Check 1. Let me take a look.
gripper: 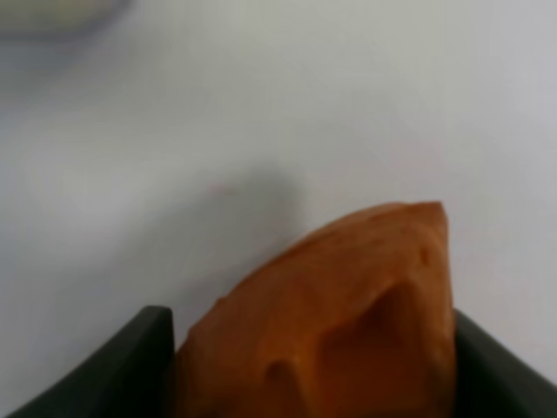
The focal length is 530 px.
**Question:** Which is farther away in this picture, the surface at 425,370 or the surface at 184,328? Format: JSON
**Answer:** {"estimate": "surface at 184,328"}

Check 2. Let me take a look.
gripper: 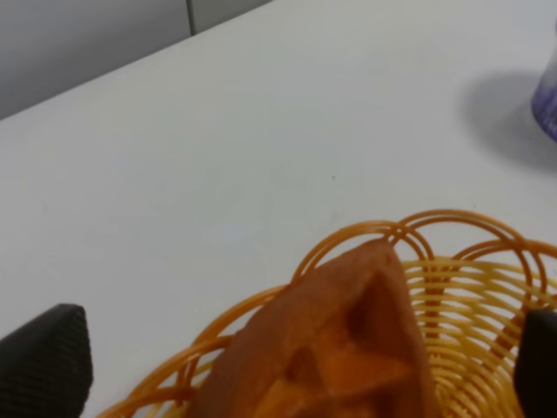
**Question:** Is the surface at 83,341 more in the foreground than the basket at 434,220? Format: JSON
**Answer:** {"estimate": true}

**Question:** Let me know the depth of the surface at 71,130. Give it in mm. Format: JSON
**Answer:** {"estimate_mm": 277}

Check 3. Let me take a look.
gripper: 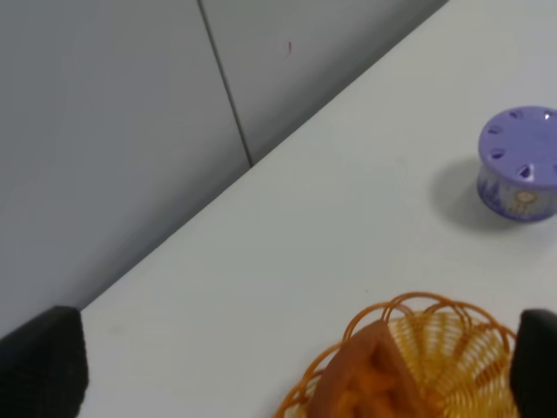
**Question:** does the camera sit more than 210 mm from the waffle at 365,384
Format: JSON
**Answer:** {"estimate": true}

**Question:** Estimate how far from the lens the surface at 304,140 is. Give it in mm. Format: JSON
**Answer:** {"estimate_mm": 496}

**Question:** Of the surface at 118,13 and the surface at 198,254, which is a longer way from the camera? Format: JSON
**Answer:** {"estimate": "surface at 198,254"}

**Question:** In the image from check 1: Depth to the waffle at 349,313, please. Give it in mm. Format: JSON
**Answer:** {"estimate_mm": 86}

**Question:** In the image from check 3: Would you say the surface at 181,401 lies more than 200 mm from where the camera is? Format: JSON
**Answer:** {"estimate": true}

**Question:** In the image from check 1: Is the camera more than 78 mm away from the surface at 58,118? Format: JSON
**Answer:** {"estimate": true}

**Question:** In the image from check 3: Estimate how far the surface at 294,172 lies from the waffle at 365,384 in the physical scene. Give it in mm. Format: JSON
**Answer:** {"estimate_mm": 221}

